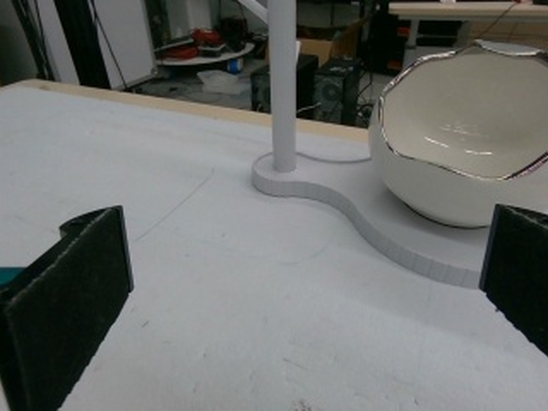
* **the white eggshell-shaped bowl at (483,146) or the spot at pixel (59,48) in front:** The white eggshell-shaped bowl at (483,146)
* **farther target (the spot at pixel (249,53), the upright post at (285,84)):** The spot at pixel (249,53)
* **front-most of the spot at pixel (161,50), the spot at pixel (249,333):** The spot at pixel (249,333)
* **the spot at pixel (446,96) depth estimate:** 28.6 centimeters
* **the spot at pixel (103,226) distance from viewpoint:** 7.8 centimeters
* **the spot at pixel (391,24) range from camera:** 249.3 centimeters
